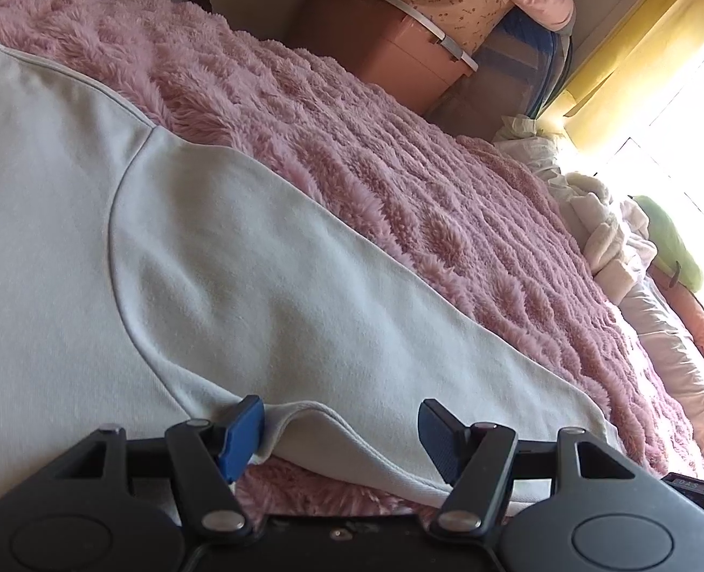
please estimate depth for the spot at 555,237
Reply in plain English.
Estimated at 0.856 m.
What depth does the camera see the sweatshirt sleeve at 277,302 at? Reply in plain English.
Depth: 0.184 m.
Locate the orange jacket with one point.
I don't see any orange jacket in this image.
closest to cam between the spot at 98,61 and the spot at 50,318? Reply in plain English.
That's the spot at 50,318.
